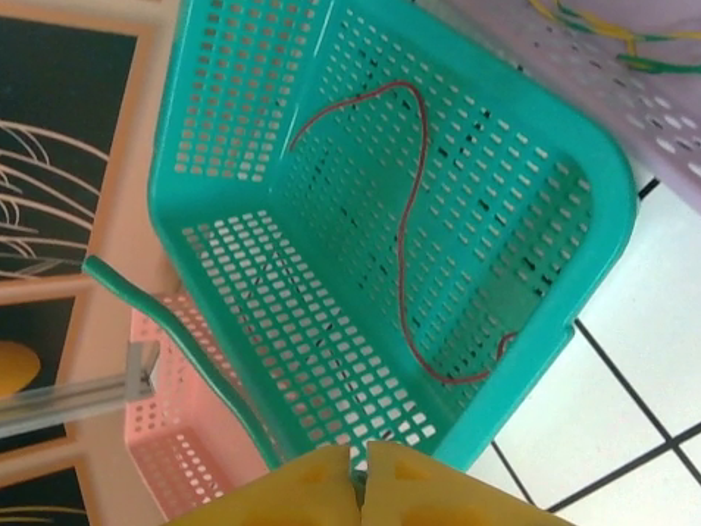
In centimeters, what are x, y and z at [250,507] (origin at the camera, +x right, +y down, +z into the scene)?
(-1.2, 3.0, 7.1)

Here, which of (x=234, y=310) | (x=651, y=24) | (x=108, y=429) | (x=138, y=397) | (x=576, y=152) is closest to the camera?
(x=576, y=152)

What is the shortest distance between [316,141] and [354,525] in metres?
0.43

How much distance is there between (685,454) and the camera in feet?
0.91

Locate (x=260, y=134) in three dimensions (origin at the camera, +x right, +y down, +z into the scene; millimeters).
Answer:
(-76, -109, 493)

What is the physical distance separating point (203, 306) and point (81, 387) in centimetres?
52.4

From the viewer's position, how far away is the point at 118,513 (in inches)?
30.83

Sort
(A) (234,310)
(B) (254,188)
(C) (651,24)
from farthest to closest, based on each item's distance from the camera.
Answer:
(B) (254,188) > (A) (234,310) > (C) (651,24)

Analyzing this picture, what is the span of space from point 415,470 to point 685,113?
236mm

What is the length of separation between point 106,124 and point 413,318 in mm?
326

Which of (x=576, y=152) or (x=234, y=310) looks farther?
(x=234, y=310)

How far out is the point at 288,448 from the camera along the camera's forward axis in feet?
1.17

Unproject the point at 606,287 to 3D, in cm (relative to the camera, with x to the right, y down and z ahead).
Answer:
(13.3, 1.3, 30.2)

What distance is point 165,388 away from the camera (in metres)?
0.68

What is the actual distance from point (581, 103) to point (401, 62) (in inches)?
7.89

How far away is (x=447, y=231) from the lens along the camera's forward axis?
376 millimetres

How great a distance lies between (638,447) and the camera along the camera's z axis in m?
0.30

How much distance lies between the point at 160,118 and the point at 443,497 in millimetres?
441

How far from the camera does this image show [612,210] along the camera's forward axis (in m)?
0.19

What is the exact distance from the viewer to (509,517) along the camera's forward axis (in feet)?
0.22

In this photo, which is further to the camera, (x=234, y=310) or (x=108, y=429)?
(x=108, y=429)

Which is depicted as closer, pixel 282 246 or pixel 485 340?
pixel 485 340

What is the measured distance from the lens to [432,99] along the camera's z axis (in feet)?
1.23
